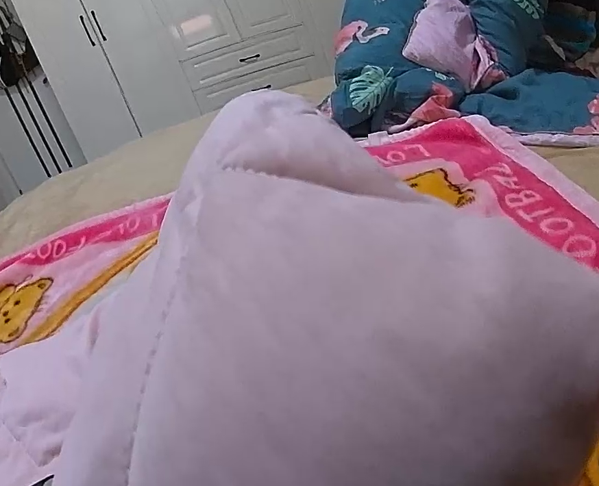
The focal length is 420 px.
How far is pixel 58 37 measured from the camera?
2076 mm

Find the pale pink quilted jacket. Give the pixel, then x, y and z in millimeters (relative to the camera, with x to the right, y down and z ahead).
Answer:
[314,374], at (2, 16, 51)

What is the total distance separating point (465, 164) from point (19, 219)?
1199 millimetres

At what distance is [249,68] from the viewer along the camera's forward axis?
8.122 feet

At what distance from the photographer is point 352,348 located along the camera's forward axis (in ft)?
0.168

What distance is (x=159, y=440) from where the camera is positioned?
5.4cm

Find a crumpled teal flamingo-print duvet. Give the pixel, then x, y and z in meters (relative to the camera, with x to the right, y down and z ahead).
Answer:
[465,32], at (0.392, -0.472, 0.808)

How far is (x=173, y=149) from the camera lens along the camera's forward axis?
47.09 inches

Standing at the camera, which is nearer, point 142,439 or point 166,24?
point 142,439

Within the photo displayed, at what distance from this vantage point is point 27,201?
129.4cm

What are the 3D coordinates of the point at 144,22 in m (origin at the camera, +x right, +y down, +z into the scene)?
(-0.843, -1.387, 2.197)

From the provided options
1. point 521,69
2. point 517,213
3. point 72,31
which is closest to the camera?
point 517,213

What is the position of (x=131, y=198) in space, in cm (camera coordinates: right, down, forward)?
(-36.9, -10.8, 88.7)

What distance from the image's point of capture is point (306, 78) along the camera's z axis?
257.7 centimetres

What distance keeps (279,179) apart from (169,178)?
0.909 meters

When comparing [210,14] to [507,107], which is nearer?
[507,107]

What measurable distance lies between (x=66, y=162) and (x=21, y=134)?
1.521 feet

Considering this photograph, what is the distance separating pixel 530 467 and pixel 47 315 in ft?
1.897

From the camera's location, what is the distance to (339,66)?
905 mm
